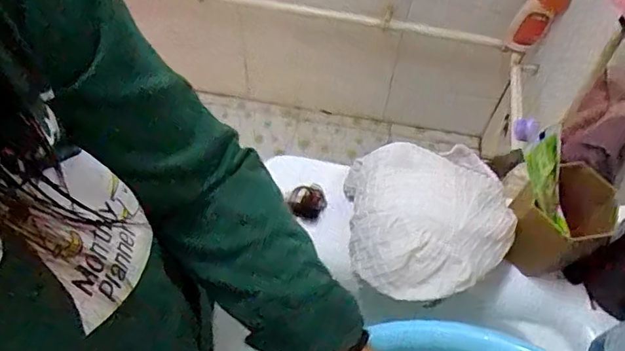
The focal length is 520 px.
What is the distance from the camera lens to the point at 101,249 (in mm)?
243

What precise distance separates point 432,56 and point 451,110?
7.68 inches

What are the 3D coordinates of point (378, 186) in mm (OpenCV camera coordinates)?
(62, 11, 482)

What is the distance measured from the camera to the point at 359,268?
0.462 m

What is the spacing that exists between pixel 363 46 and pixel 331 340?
3.890ft

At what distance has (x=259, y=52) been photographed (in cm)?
162.2

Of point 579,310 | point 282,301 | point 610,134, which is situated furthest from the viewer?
point 610,134

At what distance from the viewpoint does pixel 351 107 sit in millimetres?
1643

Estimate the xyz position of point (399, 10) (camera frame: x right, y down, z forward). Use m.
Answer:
(0.217, -0.412, 1.290)

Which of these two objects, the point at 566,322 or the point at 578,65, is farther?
the point at 578,65

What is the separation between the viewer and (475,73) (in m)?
1.349

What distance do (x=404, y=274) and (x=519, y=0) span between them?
0.922 m

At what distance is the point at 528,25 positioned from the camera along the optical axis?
1.166 m

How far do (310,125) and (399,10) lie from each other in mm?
564

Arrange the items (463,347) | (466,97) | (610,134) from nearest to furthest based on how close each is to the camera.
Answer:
1. (463,347)
2. (610,134)
3. (466,97)

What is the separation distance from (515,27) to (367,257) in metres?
0.947

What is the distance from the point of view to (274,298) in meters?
0.357

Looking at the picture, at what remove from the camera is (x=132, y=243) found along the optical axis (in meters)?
0.266

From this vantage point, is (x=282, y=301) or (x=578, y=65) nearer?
(x=282, y=301)

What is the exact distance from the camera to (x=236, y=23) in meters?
1.580

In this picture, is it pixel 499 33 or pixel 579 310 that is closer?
pixel 579 310

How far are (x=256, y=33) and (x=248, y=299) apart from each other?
133.5 centimetres

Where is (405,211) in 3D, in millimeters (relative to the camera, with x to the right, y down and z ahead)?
(82, 31, 453)
